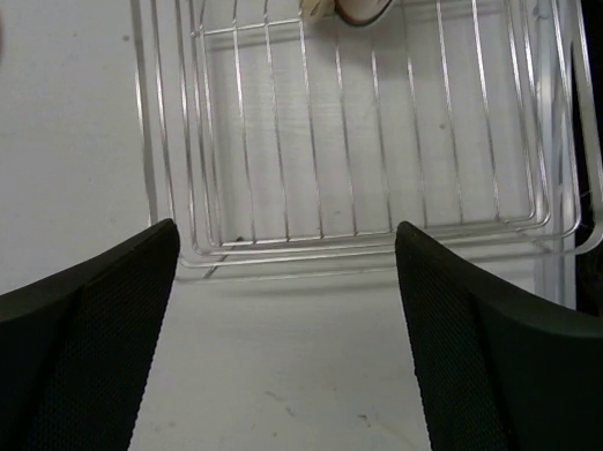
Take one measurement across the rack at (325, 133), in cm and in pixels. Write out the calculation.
Actual size ≈ 40.4 cm
Edge pixels: (155, 88), (586, 60)
Apparent size = √((586 − 155)² + (88 − 60)²) = 432 px
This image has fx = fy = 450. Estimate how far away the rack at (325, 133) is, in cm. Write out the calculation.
Distance from the camera = focal length × actual size / apparent size = 450 × 40.4 / 432 = 42.1 cm
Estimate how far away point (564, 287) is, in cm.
39.4
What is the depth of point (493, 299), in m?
0.084
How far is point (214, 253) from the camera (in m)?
0.429
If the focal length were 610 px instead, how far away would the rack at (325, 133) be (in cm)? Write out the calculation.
Distance from the camera = focal length × actual size / apparent size = 610 × 40.4 / 432 = 57.0 cm
